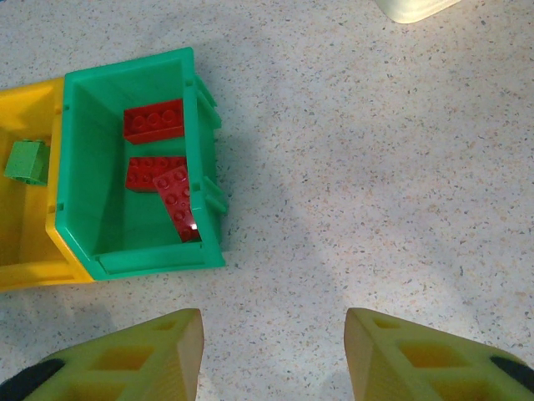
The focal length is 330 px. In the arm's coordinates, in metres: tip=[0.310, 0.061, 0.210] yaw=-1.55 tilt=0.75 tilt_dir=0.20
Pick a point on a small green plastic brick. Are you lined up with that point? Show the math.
Small green plastic brick: pixel (27, 166)
Where the gripper would land if it went straight down: (311, 306)
Error right in the image ≈ -0.276 m
Error up in the image ≈ 0.136 m
Image right, in the arm's axes = (cos(yaw), sin(yaw)) = (cos(-1.55), sin(-1.55)) = (0.021, -1.000)
Image up, in the arm's axes = (-sin(yaw), cos(yaw)) = (1.000, 0.021)
Move = error right × image right + error up × image up = -0.276 × (0.021, -1.000) + 0.136 × (1.000, 0.021) = (0.130, 0.279) m
New position = tip + move = (0.310, 0.061) + (0.130, 0.279) = (0.440, 0.340) m
Length of the move = √(0.130² + 0.279²) = 0.308 m
Lined up (within 0.02 m)? 0.308 ≥ 0.02, so no
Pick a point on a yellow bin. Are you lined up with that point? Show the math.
Yellow bin: pixel (21, 244)
Where the gripper would land if it went straight down: (311, 306)
Error right in the image ≈ -0.301 m
Error up in the image ≈ 0.063 m
Image right, in the arm's axes = (cos(yaw), sin(yaw)) = (cos(-1.55), sin(-1.55)) = (0.021, -1.000)
Image up, in the arm's axes = (-sin(yaw), cos(yaw)) = (1.000, 0.021)
Move = error right × image right + error up × image up = -0.301 × (0.021, -1.000) + 0.063 × (1.000, 0.021) = (0.057, 0.302) m
New position = tip + move = (0.310, 0.061) + (0.057, 0.302) = (0.367, 0.363) m
Length of the move = √(0.057² + 0.302²) = 0.307 m
Lined up (within 0.02 m)? 0.307 ≥ 0.02, so no
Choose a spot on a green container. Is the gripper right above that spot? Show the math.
Green container: pixel (119, 230)
Where the gripper would land if it went straight down: (311, 306)
Error right in the image ≈ -0.181 m
Error up in the image ≈ 0.072 m
Image right, in the arm's axes = (cos(yaw), sin(yaw)) = (cos(-1.55), sin(-1.55)) = (0.021, -1.000)
Image up, in the arm's axes = (-sin(yaw), cos(yaw)) = (1.000, 0.021)
Move = error right × image right + error up × image up = -0.181 × (0.021, -1.000) + 0.072 × (1.000, 0.021) = (0.068, 0.183) m
New position = tip + move = (0.310, 0.061) + (0.068, 0.183) = (0.378, 0.244) m
Length of the move = √(0.068² + 0.183²) = 0.195 m
Lined up (within 0.02 m)? 0.195 ≥ 0.02, so no
